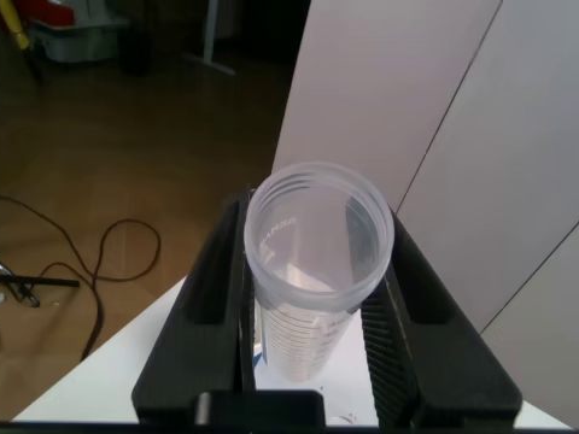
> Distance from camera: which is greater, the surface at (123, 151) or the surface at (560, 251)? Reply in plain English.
Out of the surface at (123, 151) and the surface at (560, 251), the one further from the camera is the surface at (123, 151).
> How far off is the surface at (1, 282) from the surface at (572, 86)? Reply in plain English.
The estimated distance from the surface at (1, 282) to the surface at (572, 86) is 147.5 cm.
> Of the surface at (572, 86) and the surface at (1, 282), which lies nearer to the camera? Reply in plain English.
Between the surface at (572, 86) and the surface at (1, 282), the lens is nearest to the surface at (572, 86).
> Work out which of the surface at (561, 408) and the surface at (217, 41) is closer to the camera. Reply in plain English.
Measured from the camera, the closer of the surface at (561, 408) and the surface at (217, 41) is the surface at (561, 408).
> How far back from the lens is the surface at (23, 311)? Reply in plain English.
The surface at (23, 311) is at a depth of 117.2 cm.
